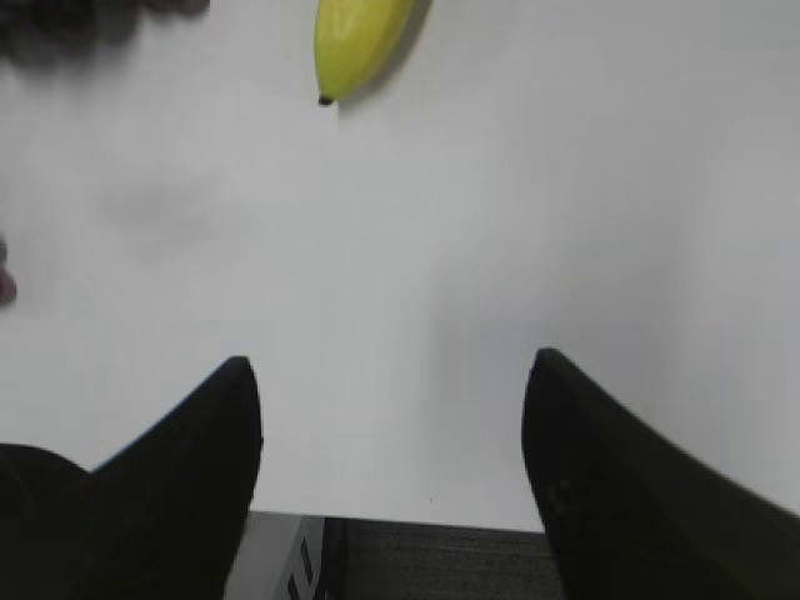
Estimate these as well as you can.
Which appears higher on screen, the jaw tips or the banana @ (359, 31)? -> The banana @ (359, 31).
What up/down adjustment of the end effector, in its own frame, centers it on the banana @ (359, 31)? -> 6.2 centimeters up.
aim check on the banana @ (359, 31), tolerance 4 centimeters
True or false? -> False.
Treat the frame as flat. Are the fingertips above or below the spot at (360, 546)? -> Above.
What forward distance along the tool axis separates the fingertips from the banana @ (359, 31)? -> Roughly 14.5 centimeters.
